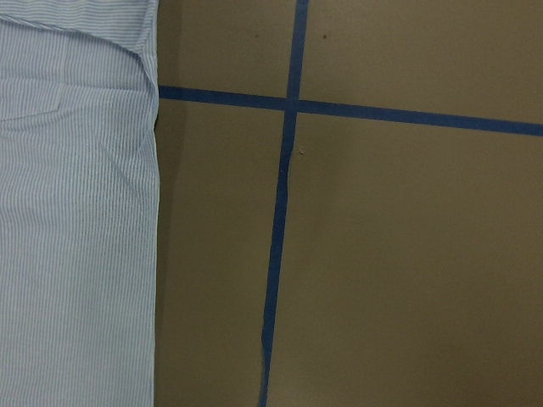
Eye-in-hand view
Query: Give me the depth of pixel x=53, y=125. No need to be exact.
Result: 0.31m.
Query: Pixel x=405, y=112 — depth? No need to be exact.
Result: 0.32m.
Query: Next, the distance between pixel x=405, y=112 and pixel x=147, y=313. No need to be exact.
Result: 0.27m.
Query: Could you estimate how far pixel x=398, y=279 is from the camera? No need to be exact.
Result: 0.33m.
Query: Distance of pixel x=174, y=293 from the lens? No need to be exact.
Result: 0.32m.
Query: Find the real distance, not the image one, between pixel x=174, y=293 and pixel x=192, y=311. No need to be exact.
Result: 0.02m.
